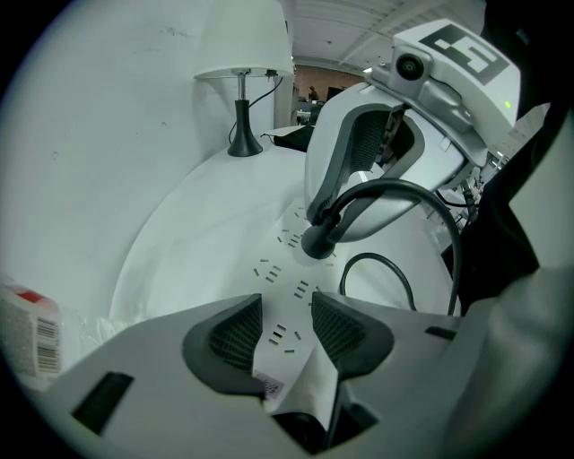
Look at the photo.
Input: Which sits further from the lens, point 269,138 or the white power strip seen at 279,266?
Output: Looks like point 269,138.
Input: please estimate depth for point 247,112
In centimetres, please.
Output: That's 25.9 cm.
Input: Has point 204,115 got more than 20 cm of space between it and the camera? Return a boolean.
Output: True
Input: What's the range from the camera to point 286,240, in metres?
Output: 0.141 m, roughly.
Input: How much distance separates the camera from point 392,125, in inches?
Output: It's roughly 3.7 in from the lens.
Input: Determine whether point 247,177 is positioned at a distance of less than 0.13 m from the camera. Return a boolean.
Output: False
